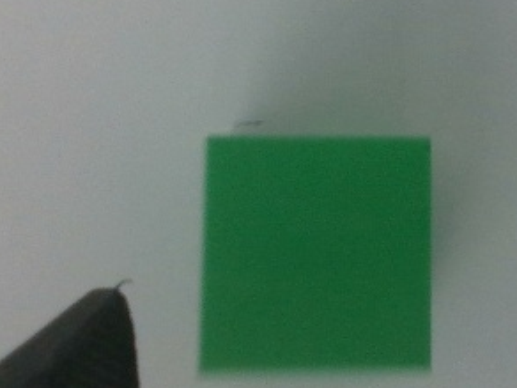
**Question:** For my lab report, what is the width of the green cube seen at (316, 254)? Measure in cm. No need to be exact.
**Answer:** 5 centimetres

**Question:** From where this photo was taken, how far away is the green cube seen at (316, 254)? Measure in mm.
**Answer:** 171 millimetres

